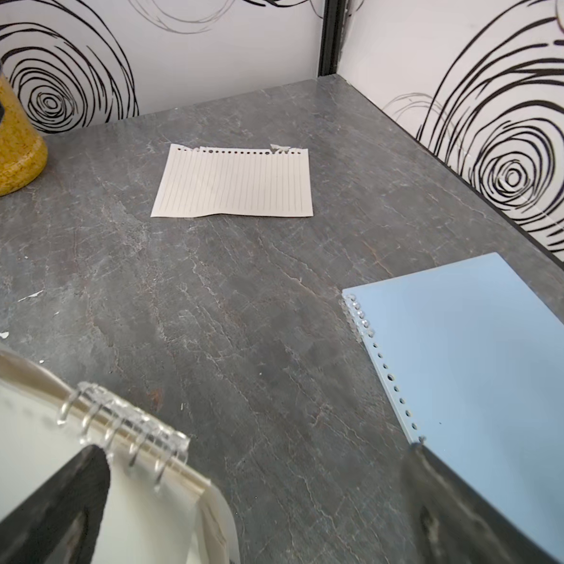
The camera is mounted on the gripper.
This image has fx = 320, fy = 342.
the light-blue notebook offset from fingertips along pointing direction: 5 inches
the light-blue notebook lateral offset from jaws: 9 inches right
